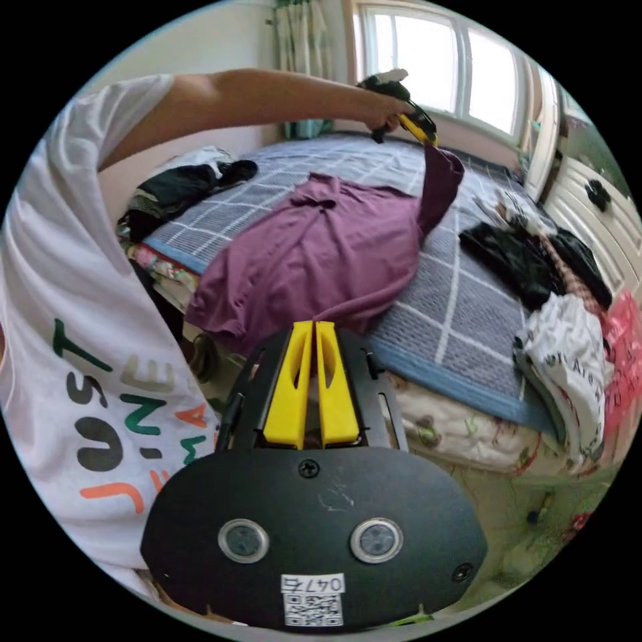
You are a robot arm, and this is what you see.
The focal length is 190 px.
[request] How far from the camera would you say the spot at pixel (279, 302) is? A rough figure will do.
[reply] 0.31 metres
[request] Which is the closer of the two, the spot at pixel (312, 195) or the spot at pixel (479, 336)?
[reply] The spot at pixel (479, 336)
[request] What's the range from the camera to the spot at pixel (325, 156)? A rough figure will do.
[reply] 0.84 metres
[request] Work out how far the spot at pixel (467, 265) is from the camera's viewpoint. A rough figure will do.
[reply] 0.36 metres
